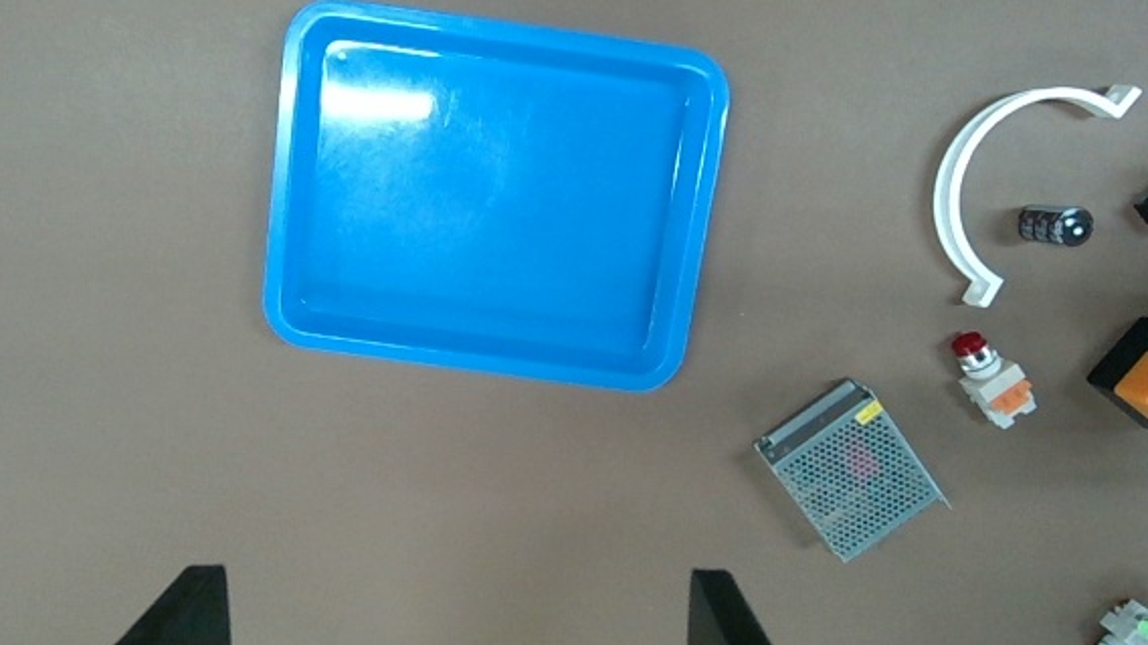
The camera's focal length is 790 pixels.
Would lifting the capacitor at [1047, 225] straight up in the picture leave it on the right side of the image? yes
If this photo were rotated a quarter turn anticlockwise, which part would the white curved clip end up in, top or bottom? top
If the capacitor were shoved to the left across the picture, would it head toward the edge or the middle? the middle
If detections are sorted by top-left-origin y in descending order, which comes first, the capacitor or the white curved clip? the capacitor
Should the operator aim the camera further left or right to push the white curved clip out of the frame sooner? left
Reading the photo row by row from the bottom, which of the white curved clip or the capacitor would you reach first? the capacitor
